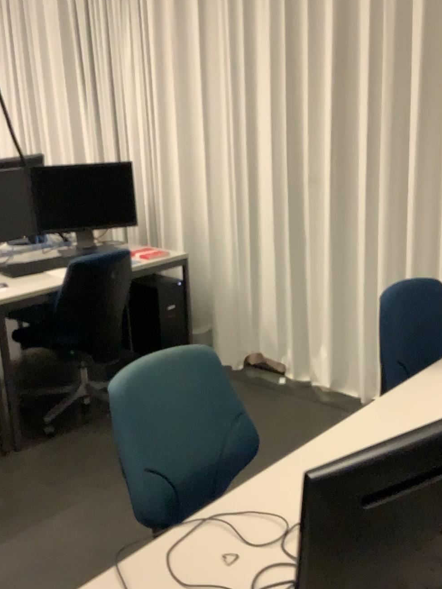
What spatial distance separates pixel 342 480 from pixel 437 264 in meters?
2.59

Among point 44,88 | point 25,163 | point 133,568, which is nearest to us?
point 133,568

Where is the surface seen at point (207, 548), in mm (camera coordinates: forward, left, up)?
(1326, 25, -468)

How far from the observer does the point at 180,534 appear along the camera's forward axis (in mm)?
1369

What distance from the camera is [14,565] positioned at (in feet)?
8.25

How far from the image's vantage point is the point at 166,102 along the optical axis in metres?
4.20

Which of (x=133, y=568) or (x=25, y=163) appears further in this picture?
(x=25, y=163)

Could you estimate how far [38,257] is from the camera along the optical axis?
3.86 meters

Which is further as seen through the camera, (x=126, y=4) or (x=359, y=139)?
(x=126, y=4)

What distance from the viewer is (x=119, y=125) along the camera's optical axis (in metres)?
4.47

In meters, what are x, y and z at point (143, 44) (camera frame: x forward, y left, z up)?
(4.23, 0.44, 1.43)

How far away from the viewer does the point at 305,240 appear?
374cm

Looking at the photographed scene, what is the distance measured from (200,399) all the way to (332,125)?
206 centimetres

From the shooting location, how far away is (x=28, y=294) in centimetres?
335

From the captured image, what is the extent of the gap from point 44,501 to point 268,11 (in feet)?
8.19

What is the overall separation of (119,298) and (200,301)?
0.91 meters

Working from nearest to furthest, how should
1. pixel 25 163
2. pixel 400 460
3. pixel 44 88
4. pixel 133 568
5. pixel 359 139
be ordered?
pixel 400 460, pixel 133 568, pixel 359 139, pixel 25 163, pixel 44 88

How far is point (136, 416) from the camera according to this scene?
1634 mm

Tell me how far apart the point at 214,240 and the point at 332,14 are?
1.40 meters

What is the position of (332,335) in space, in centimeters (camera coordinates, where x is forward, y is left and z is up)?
(376, -58, -21)

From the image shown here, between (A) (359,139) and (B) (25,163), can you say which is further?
(B) (25,163)

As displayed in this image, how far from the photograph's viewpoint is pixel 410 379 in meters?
2.20

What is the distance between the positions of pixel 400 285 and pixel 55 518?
158 centimetres
